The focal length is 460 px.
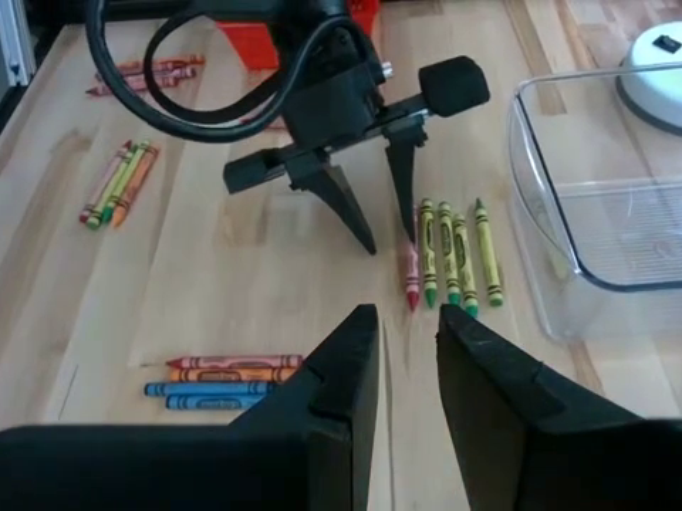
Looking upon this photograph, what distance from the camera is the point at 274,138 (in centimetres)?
42.6

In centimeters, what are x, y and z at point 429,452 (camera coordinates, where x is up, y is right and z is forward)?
(-11.6, 5.3, 27.0)

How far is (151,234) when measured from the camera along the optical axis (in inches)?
14.98

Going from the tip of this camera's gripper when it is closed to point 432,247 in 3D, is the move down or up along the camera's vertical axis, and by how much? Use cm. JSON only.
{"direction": "up", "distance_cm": 2.3}

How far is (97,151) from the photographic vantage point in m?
0.44

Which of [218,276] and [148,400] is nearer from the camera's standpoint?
[148,400]

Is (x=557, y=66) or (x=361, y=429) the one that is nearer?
(x=361, y=429)

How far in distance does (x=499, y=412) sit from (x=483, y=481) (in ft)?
0.05

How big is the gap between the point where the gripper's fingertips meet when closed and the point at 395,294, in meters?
0.22

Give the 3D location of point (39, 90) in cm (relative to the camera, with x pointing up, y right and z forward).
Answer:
(17.3, -31.5, 50.1)

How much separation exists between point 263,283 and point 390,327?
0.325ft

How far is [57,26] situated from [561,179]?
588mm

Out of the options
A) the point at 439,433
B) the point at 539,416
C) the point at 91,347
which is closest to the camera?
the point at 539,416

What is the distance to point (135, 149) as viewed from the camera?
427 mm

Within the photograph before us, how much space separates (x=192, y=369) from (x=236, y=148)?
20.7cm

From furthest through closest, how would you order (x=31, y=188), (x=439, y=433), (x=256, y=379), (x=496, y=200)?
(x=31, y=188) → (x=496, y=200) → (x=256, y=379) → (x=439, y=433)

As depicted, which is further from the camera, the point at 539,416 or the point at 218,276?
the point at 218,276

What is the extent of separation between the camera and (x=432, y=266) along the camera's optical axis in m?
0.33

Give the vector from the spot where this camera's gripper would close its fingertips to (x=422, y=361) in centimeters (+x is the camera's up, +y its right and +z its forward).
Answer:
(-5.1, 3.6, 19.1)

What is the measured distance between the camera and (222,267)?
0.36m

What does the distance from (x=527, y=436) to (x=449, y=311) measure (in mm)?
43

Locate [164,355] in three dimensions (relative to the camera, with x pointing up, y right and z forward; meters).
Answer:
(-0.068, -0.119, 0.323)

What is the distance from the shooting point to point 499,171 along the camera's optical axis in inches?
14.85

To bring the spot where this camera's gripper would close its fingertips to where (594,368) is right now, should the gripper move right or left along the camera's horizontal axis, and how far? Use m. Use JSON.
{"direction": "right", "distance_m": 0.143}

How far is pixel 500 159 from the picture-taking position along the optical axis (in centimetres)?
38.4

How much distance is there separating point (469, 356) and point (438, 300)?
0.24 meters

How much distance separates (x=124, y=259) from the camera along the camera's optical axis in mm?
370
